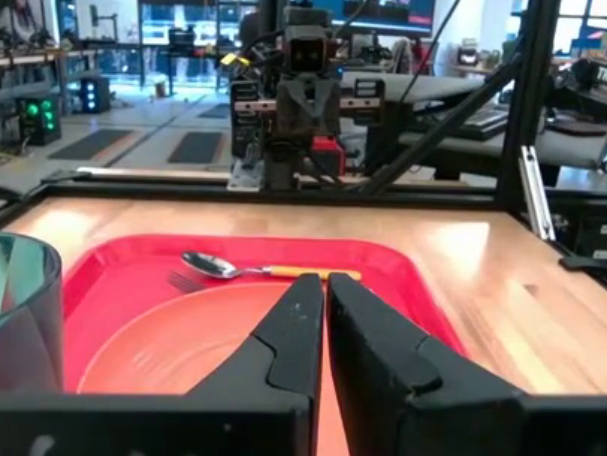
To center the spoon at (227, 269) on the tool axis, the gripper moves 6.9cm left and 17.8cm down.
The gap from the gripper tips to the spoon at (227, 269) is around 42.8cm.
